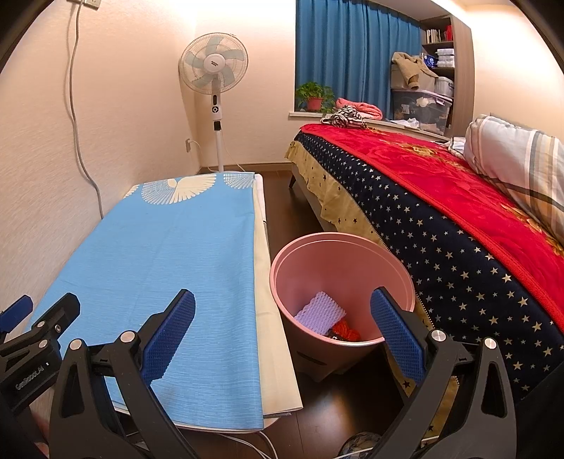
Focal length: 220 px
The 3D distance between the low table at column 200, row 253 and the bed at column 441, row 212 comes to 41.8 cm.
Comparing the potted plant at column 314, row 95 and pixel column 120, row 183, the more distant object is the potted plant at column 314, row 95.
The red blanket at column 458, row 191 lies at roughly 31.0 cm from the camera.
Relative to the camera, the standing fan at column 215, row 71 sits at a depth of 100.9 cm.
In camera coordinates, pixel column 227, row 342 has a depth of 22.6 cm.
